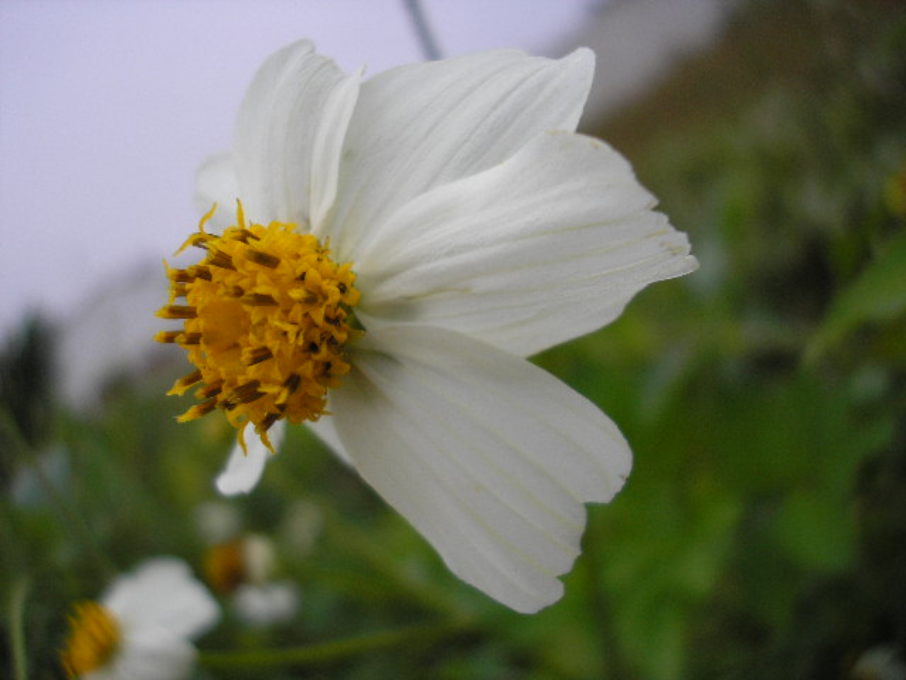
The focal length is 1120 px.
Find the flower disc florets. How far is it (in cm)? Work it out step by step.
Position in the image: (261, 323)
Edges: (241, 204), (266, 442)
Apparent size = √((266 − 241)² + (442 − 204)²) = 239 px
Actual size ≈ 1.2 cm
Depth = focal length × actual size / apparent size = 1120 × 1.2 / 239 = 5.6 cm
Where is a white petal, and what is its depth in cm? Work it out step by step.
Position in the image: (524, 250)
Edges: (360, 284), (666, 218)
Apparent size = √((666 − 360)² + (284 − 218)²) = 313 px
Actual size ≈ 1.4 cm
Depth = focal length × actual size / apparent size = 1120 × 1.4 / 313 = 5.0 cm
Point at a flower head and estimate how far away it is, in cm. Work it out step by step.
Position in the image: (426, 296)
Edges: (303, 41), (549, 602)
Apparent size = √((549 − 303)² + (602 − 41)²) = 613 px
Actual size ≈ 3.0 cm
Depth = focal length × actual size / apparent size = 1120 × 3.0 / 613 = 5.5 cm
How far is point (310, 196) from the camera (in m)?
0.06
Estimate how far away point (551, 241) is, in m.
0.05
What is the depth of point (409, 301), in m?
0.06
